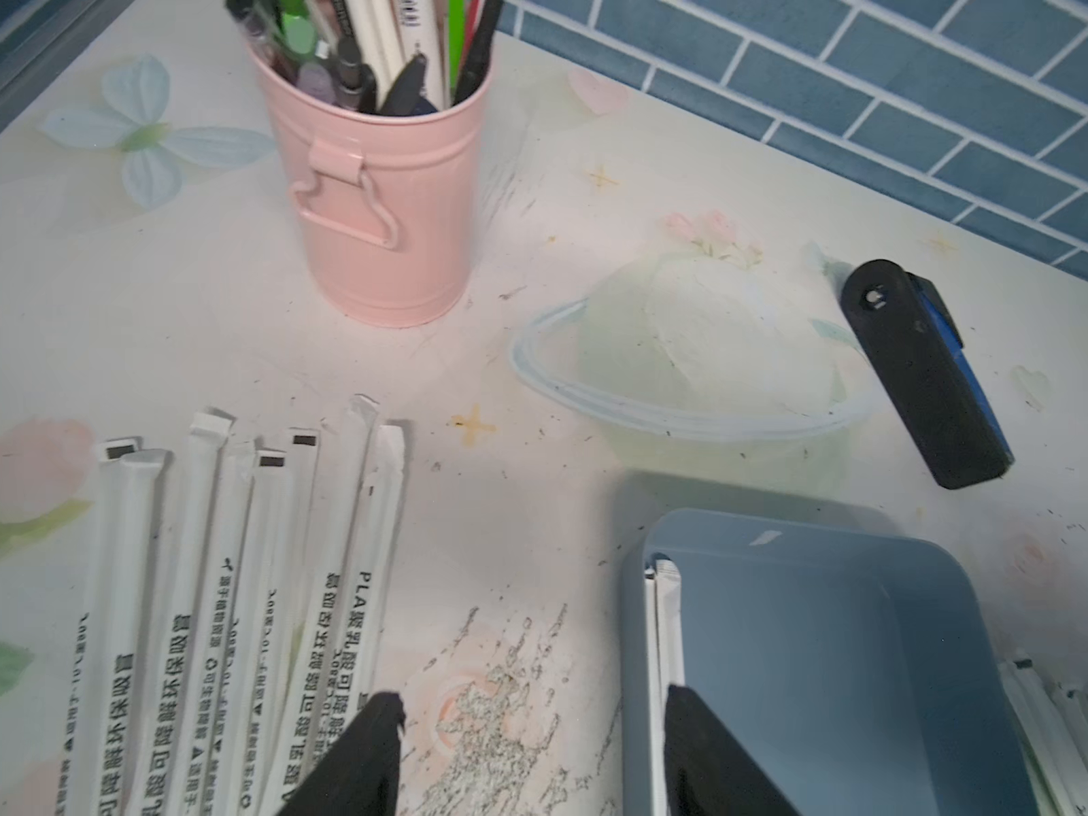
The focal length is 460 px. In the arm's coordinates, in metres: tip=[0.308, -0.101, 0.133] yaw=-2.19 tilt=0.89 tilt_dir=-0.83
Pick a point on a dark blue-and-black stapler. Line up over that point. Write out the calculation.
Dark blue-and-black stapler: pixel (924, 375)
Where the gripper would land: (461, 666)
Gap right in the picture: about 0.303 m
Gap up in the picture: about 0.168 m
Picture right, in the arm's axes = (cos(yaw), sin(yaw)) = (cos(-2.19), sin(-2.19)) = (-0.580, -0.814)
Picture up, in the arm's axes = (-sin(yaw), cos(yaw)) = (0.814, -0.580)
Move = gap right * picture right + gap up * picture up = 0.303 * (-0.580, -0.814) + 0.168 * (0.814, -0.580) = (-0.039, -0.344) m
Goal = tip + move = (0.308, -0.101) + (-0.039, -0.344) = (0.269, -0.445) m
Length of the move = sqrt((-0.039)^2 + (-0.344)^2) = 0.346 m
Already lined up (within 0.02 m)? 0.346 >= 0.02, so no
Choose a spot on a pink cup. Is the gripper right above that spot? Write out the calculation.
Pink cup: pixel (387, 213)
Where the gripper would land: (461, 666)
Gap right in the picture: about -0.049 m
Gap up in the picture: about 0.160 m
Picture right, in the arm's axes = (cos(yaw), sin(yaw)) = (cos(-2.19), sin(-2.19)) = (-0.580, -0.814)
Picture up, in the arm's axes = (-sin(yaw), cos(yaw)) = (0.814, -0.580)
Move = gap right * picture right + gap up * picture up = -0.049 * (-0.580, -0.814) + 0.160 * (0.814, -0.580) = (0.159, -0.053) m
Goal = tip + move = (0.308, -0.101) + (0.159, -0.053) = (0.467, -0.154) m
Length of the move = sqrt(0.159^2 + (-0.053)^2) = 0.168 m
Lined up (within 0.02 m)? 0.168 >= 0.02, so no
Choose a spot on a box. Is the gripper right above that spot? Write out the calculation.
Box: pixel (810, 636)
Where the gripper would land: (461, 666)
Gap right in the picture: about 0.189 m
Gap up in the picture: about 0.013 m
Picture right, in the arm's axes = (cos(yaw), sin(yaw)) = (cos(-2.19), sin(-2.19)) = (-0.580, -0.814)
Picture up, in the arm's axes = (-sin(yaw), cos(yaw)) = (0.814, -0.580)
Move = gap right * picture right + gap up * picture up = 0.189 * (-0.580, -0.814) + 0.013 * (0.814, -0.580) = (-0.099, -0.161) m
Goal = tip + move = (0.308, -0.101) + (-0.099, -0.161) = (0.209, -0.262) m
Length of the move = sqrt((-0.099)^2 + (-0.161)^2) = 0.189 m
Lined up (within 0.02 m)? 0.189 >= 0.02, so no
